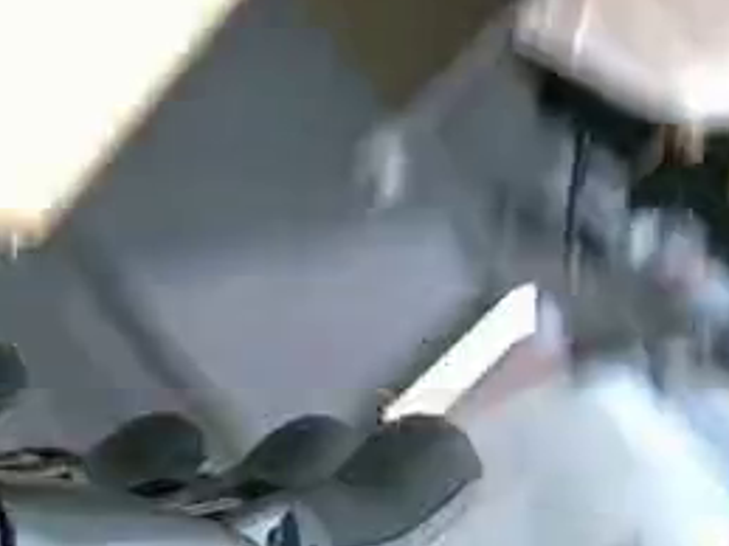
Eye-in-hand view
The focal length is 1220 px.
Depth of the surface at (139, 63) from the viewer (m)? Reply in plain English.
Somewhere near 0.76 m.
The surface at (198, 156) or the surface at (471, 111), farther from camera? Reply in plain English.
The surface at (471, 111), it's more distant.
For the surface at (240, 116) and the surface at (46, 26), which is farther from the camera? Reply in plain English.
The more distant is the surface at (240, 116).
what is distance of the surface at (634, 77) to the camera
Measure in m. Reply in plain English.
The camera is 1.05 m from the surface at (634, 77).
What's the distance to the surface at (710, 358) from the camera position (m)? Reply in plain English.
Around 2.21 m.
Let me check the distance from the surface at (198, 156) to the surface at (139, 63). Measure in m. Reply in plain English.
About 2.03 m, straight-line.
